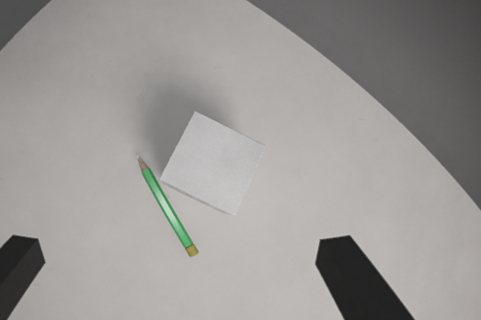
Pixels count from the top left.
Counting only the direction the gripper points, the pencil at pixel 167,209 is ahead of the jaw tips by 0.138 metres.
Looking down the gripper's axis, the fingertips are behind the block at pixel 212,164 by 0.110 metres.
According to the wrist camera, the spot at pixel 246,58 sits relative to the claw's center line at 0.069 metres up.
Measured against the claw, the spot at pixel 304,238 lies right.
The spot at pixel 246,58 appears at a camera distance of 0.296 metres.
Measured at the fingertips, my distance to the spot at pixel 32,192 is 0.212 metres.
